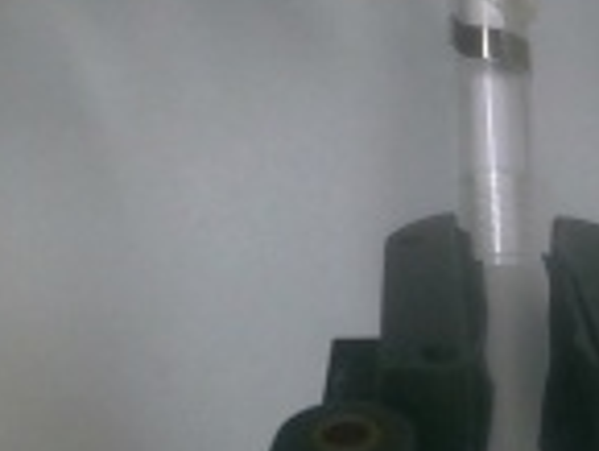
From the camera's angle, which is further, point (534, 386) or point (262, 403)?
point (262, 403)

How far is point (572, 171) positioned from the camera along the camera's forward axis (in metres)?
0.180

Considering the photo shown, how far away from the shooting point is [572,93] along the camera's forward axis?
0.187m

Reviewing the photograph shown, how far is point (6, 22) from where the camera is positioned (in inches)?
9.40

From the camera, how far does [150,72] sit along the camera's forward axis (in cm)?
22.0

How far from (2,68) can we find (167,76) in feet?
0.144

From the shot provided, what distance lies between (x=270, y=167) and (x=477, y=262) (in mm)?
111

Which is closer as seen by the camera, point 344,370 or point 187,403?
point 344,370

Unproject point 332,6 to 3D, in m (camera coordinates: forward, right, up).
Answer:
(0.214, 0.009, 0.052)

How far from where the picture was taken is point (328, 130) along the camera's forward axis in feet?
0.655

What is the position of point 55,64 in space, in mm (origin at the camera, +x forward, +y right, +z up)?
(229, -58, 39)

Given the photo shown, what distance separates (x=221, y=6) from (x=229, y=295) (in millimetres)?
76

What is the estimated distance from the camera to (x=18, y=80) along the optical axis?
230 millimetres

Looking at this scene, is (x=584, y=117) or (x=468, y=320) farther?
(x=584, y=117)

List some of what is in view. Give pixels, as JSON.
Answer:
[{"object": "clear plastic pen", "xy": [497, 130]}]

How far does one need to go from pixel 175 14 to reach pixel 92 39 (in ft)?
0.070

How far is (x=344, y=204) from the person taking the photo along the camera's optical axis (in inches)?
7.51

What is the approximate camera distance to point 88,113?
21.9cm
